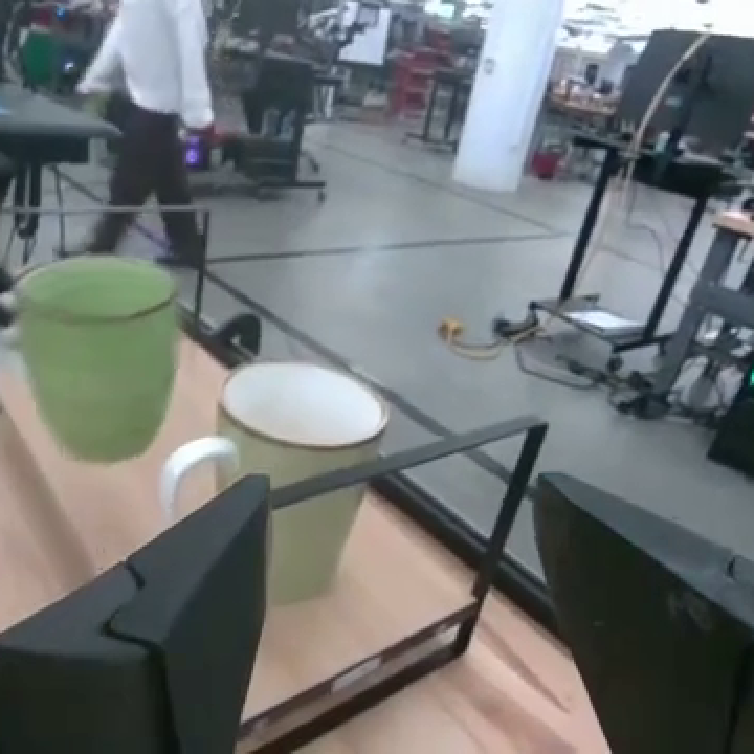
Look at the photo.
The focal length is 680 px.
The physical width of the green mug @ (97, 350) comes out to 8.2 centimetres.
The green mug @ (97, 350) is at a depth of 36.0 centimetres.
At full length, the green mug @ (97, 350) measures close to 12.2 centimetres.
